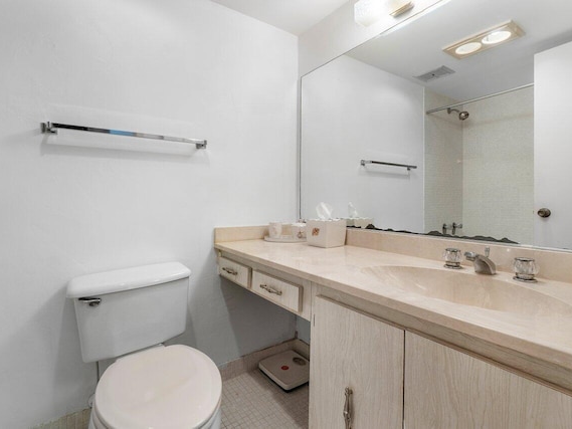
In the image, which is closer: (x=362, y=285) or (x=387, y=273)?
(x=362, y=285)

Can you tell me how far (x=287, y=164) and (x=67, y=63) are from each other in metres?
1.17

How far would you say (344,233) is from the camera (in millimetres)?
1534

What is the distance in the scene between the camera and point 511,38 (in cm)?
96

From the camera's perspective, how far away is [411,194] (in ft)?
4.36

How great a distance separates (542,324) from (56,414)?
5.64 ft

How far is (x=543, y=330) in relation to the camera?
511mm

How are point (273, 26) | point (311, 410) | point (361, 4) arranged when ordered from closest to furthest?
point (311, 410)
point (361, 4)
point (273, 26)

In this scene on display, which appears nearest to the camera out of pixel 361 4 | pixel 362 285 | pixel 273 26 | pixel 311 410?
pixel 362 285

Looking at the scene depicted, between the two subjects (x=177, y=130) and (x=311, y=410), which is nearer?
(x=311, y=410)

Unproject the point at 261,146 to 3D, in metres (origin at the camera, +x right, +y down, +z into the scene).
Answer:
(-0.15, -0.42, 1.77)

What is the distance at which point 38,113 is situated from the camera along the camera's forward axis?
3.82 ft

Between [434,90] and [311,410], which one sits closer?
[311,410]

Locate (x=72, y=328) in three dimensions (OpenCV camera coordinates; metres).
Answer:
(-0.91, 0.49, 1.24)

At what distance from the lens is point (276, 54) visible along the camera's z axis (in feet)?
5.96

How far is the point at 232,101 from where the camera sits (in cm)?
164

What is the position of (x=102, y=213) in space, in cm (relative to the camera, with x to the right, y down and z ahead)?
(-82, 0, 129)

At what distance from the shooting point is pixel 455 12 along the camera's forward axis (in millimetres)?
1115

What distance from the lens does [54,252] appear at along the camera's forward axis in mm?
1204

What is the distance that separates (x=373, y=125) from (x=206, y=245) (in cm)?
110

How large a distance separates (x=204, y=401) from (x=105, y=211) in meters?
0.93

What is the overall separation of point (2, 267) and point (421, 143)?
5.81 ft

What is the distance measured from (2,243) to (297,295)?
1138 mm
